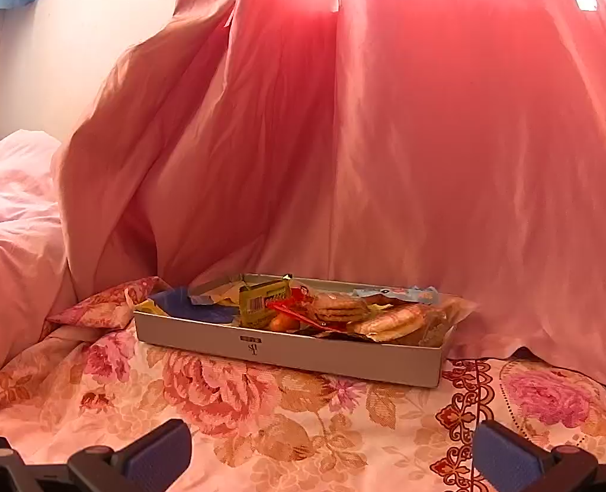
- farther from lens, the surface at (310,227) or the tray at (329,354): the surface at (310,227)
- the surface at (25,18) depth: 1171 millimeters
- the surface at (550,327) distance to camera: 523 millimeters
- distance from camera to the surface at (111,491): 65 millimeters
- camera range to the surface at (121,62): 574 millimeters
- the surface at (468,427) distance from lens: 339 millimeters
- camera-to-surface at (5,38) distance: 1214 millimeters
